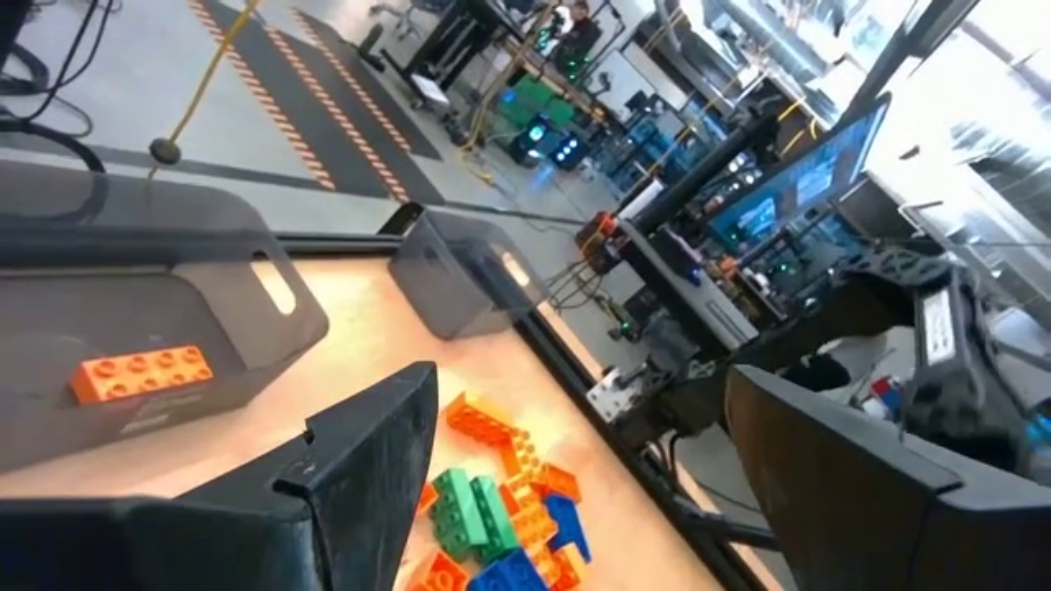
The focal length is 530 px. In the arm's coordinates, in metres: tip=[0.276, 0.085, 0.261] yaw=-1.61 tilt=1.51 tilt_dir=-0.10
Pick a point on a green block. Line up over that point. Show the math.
Green block: at (501, 542)
Going straight down, the gripper lands: below the image
Error right in the image ≈ 0.172 m
Error up in the image ≈ 0.208 m
Image right, in the arm's axes = (cos(yaw), sin(yaw)) = (cos(-1.61), sin(-1.61)) = (-0.039, -0.999)
Image up, in the arm's axes = (-sin(yaw), cos(yaw)) = (0.999, -0.039)
Move = error right × image right + error up × image up = 0.172 × (-0.039, -0.999) + 0.208 × (0.999, -0.039) = (0.201, -0.180) m
New position = tip + move = (0.276, 0.085) + (0.201, -0.180) = (0.477, -0.095) m
Distance to move = √(0.201² + (-0.180)²) = 0.270 m
Lined up before moving (within 0.02 m)? 0.270 ≥ 0.02, so no
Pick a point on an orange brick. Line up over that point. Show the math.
Orange brick: at (110, 378)
Going straight down, the gripper lands: below the image
Error right in the image ≈ -0.110 m
Error up in the image ≈ 0.163 m
Image right, in the arm's axes = (cos(yaw), sin(yaw)) = (cos(-1.61), sin(-1.61)) = (-0.039, -0.999)
Image up, in the arm's axes = (-sin(yaw), cos(yaw)) = (0.999, -0.039)
Move = error right × image right + error up × image up = -0.110 × (-0.039, -0.999) + 0.163 × (0.999, -0.039) = (0.167, 0.104) m
New position = tip + move = (0.276, 0.085) + (0.167, 0.104) = (0.443, 0.189) m
Distance to move = √(0.167² + 0.104²) = 0.197 m
Lined up before moving (within 0.02 m)? 0.197 ≥ 0.02, so no
